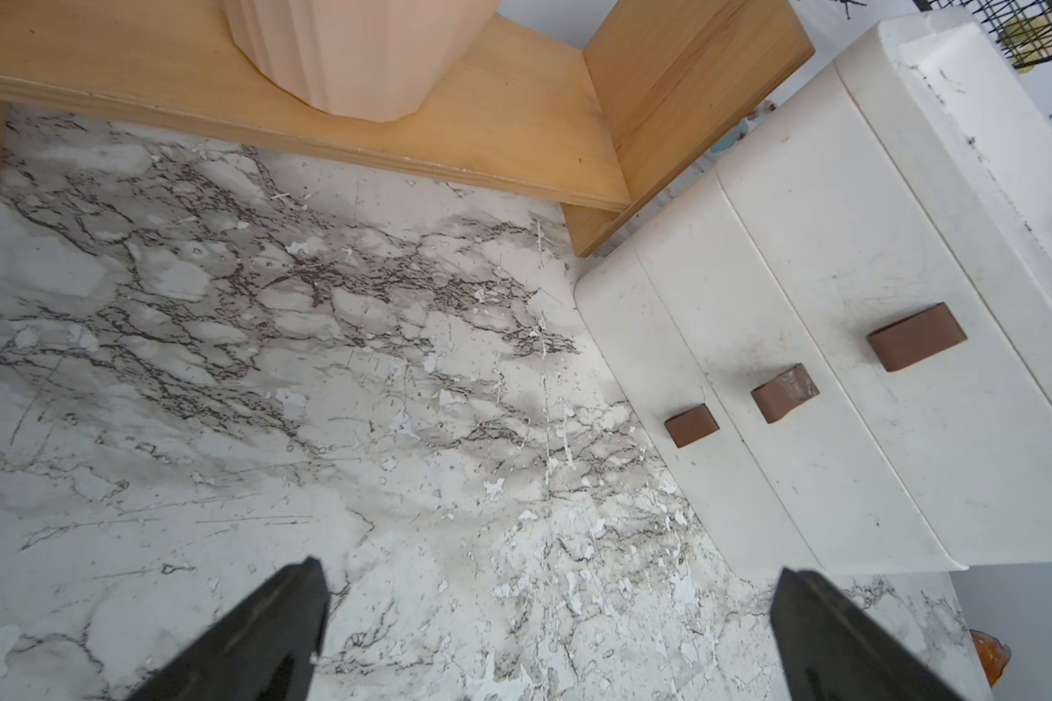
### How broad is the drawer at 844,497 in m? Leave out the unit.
0.070

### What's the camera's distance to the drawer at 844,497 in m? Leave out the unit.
0.272

